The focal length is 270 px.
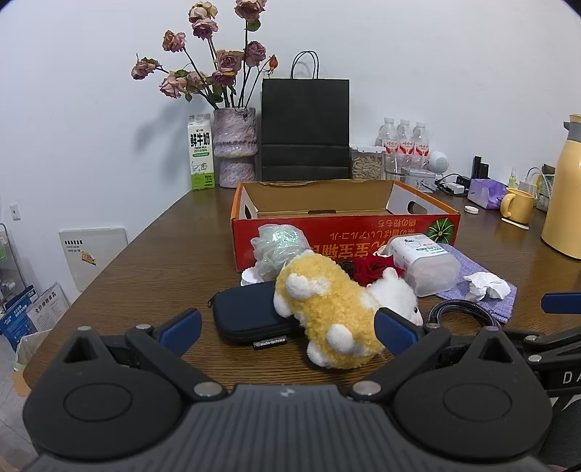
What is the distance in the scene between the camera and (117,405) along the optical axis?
1.76 inches

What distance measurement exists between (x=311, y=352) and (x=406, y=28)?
1.041 meters

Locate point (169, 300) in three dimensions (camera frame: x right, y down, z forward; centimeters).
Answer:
(-13.9, 6.7, 29.0)

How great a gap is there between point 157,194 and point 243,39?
624 millimetres

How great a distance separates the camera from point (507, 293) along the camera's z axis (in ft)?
0.795

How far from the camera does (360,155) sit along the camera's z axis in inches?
29.96

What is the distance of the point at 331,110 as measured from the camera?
2.307ft

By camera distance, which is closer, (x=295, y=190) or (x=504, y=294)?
(x=504, y=294)

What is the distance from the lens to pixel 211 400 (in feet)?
0.183

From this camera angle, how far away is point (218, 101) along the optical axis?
2.227ft

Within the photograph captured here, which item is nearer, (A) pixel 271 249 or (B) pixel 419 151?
(A) pixel 271 249

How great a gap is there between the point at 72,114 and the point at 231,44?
70.3cm

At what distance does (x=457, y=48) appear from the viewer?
26.54 inches

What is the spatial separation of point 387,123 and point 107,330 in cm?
90.4

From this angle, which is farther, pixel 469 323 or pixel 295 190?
pixel 295 190

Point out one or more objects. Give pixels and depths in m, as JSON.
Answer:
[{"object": "cardboard box", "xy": [345, 225], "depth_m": 0.330}, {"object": "dark pouch", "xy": [247, 316], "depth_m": 0.233}, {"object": "plastic jar", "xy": [425, 264], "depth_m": 0.276}, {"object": "plush toy", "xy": [334, 309], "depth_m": 0.189}]

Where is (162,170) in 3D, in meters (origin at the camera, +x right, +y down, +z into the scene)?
(-0.448, -0.259, 0.871)

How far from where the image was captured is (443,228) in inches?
13.90
